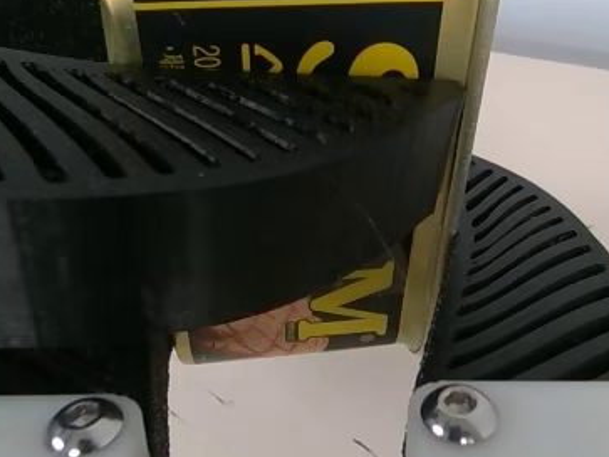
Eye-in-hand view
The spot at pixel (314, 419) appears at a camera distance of 0.340 m.
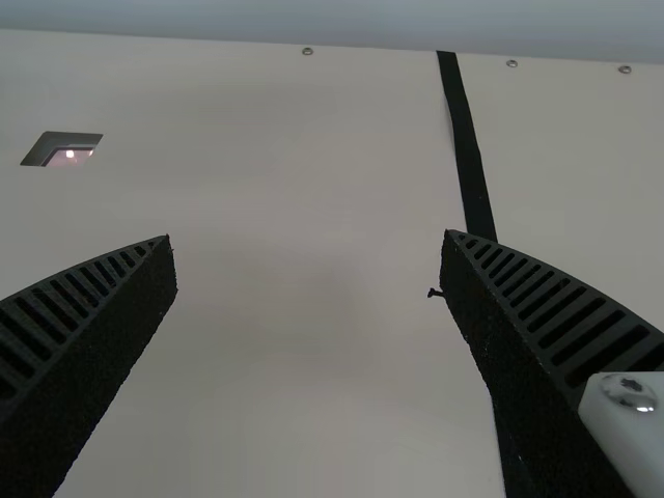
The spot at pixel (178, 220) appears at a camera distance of 0.344 m.
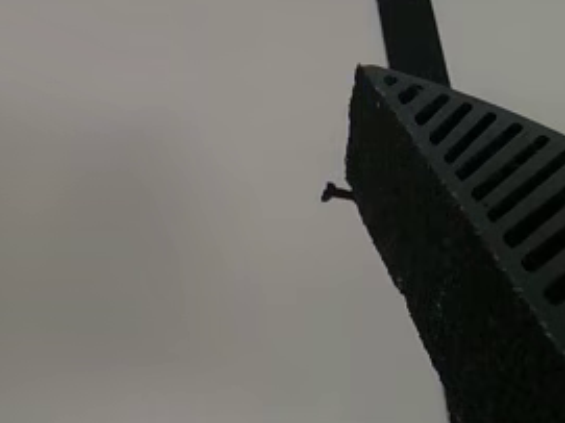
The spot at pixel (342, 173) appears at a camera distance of 0.324 m.
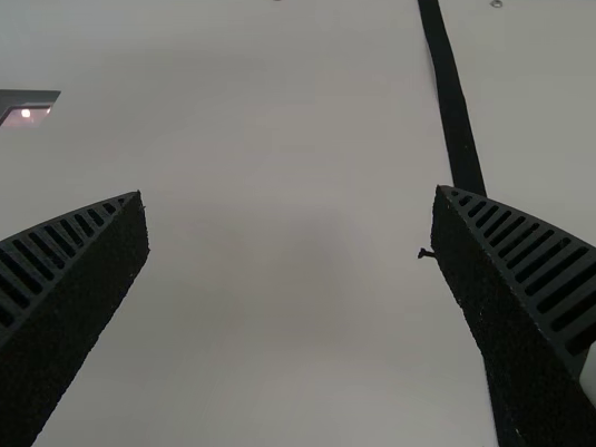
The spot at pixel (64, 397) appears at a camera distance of 0.259 m.
